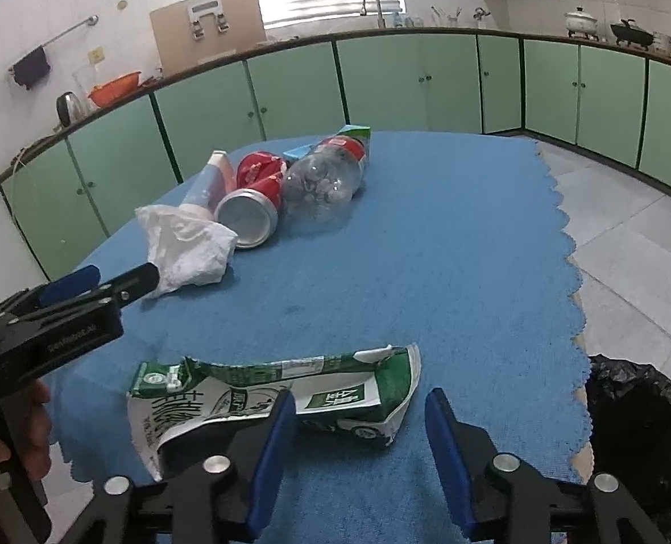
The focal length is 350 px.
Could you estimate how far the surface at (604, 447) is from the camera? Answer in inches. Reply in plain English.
The range from the camera to the surface at (604, 447) is 13.8 in.
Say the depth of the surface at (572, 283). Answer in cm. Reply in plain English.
The surface at (572, 283) appears at a camera distance of 18.3 cm.
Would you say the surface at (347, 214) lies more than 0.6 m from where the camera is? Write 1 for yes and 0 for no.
0
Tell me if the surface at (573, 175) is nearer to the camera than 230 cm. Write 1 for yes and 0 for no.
1
